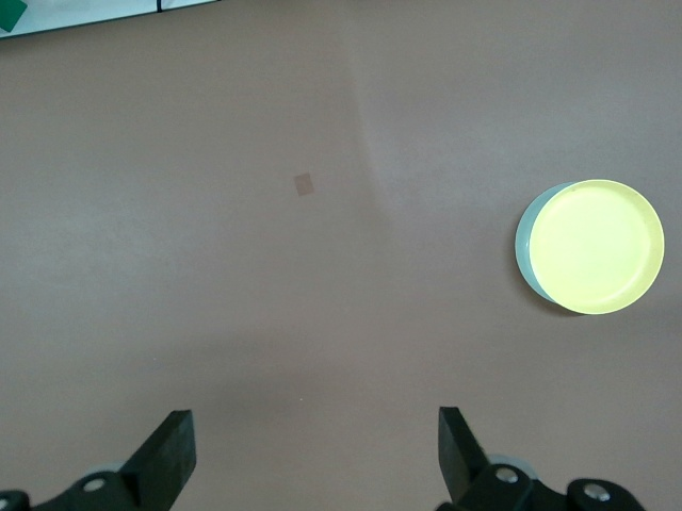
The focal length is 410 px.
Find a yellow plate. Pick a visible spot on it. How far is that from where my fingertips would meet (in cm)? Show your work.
Where the fingertips would meet: at (318, 416), depth: about 16.4 cm
Yellow plate: at (595, 242), depth: about 57.8 cm
Ahead = object depth - fingertip depth = 57.8 - 16.4 = 41.4 cm
Right of the fingertips: about 36.4 cm
Down from the fingertips: about -8.8 cm
Distance = sqrt(ahead^2 + right^2 + down^2) = sqrt(41.4^2 + 36.4^2 + (-8.8)^2) = 55.8 cm
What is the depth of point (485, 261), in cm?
59.9
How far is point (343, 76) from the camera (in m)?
0.592
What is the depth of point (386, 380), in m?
0.607
